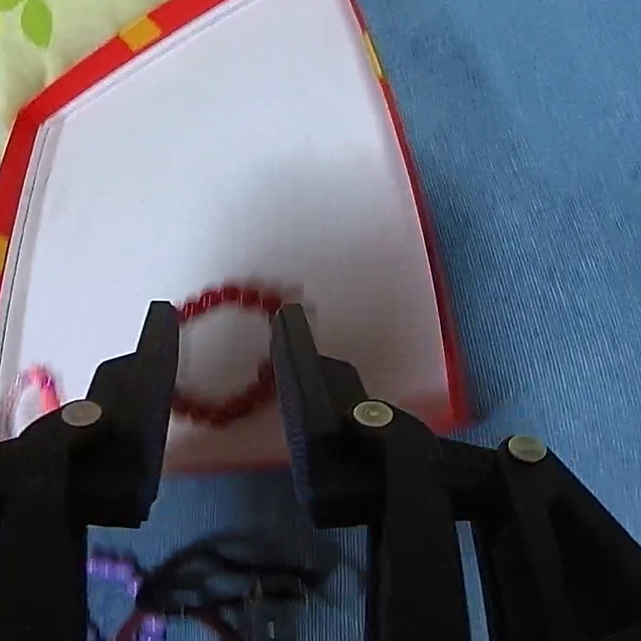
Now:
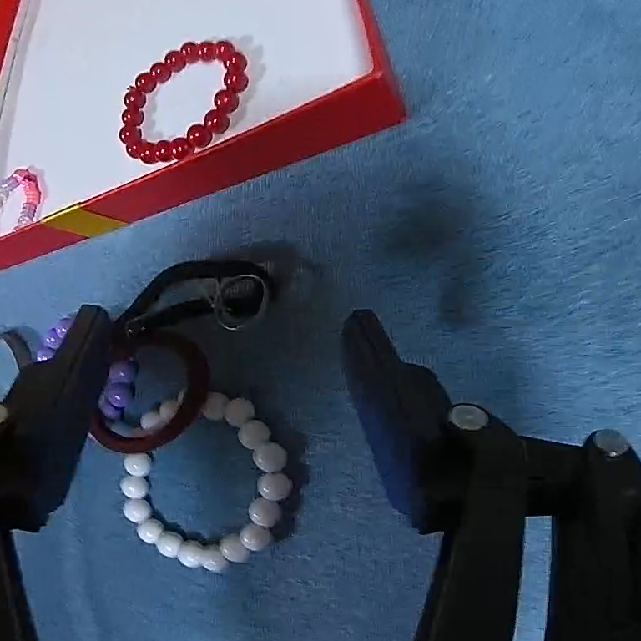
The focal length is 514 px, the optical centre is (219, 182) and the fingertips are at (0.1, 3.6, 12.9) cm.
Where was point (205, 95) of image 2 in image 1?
[246, 353]
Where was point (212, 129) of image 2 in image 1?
[254, 399]
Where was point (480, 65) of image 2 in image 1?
[561, 363]
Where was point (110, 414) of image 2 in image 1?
out of view
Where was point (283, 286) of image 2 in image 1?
[322, 580]
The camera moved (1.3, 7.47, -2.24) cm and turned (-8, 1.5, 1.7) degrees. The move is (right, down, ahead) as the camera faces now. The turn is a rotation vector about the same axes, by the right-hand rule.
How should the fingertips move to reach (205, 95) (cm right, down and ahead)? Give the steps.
Match in image 1: (246, 353)
Lens distortion: small
Corrected for the turn = (246, 353) rotated by (8, -1.5, -1.7) degrees = (236, 276)
Disparity in y = 276 − 95 = 181 px
Pixels from centre = 276 − 182 = 94 px
Depth = (focal length × move down − pixels from centre × move ahead) ÷ disparity = (514 × 7.47 − 94 × (-2.24)) ÷ 181 = (3839.58 − (-210.56)) ÷ 181 = 4050.14 ÷ 181 = 22.4 cm
Right of the camera = (x − centre x) × depth ÷ focal length = (205 − 219) × 22.4 ÷ 514 = -0.6 cm
Down from the camera = (y − centre y) × depth ÷ focal length = (95 − 182) × 22.4 ÷ 514 = -3.8 cm
Offset = (right, down, depth) − fingertips = (-0.6, -3.8, 22.4) − (0.1, 3.6, 12.9) = (-0.7, -7.4, 9.5) cm
Between the fingers? no
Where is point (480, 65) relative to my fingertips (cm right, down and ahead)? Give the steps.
Match in image 1: (561, 363)
Lens distortion: too large to triangulate
Depth ≈ 15.7 cm
Right of the camera ≈ 9.0 cm
Down from the camera ≈ -4.0 cm
Offset = (right, down, depth) − fingertips = (9.0, -4.0, 15.7) − (0.1, 3.6, 12.9) = (8.9, -7.6, 2.8) cm
Between the fingers? no
